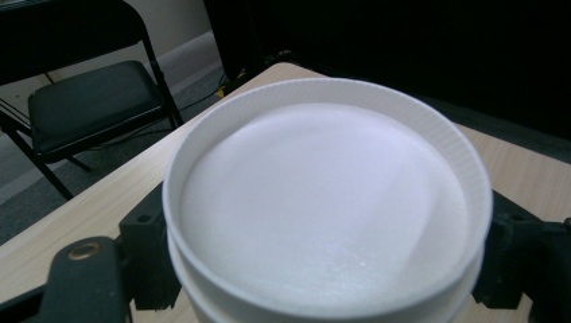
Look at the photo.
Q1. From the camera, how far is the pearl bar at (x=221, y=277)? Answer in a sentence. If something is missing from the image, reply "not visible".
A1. not visible

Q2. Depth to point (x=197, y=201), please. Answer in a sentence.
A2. The estimated depth of point (x=197, y=201) from the camera is 8.3 centimeters.

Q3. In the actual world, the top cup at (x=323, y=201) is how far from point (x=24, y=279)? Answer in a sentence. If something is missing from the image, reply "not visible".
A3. Between the top cup at (x=323, y=201) and point (x=24, y=279), the distance is 38.3 centimeters.

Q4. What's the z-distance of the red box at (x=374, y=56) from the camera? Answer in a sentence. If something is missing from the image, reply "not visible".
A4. not visible

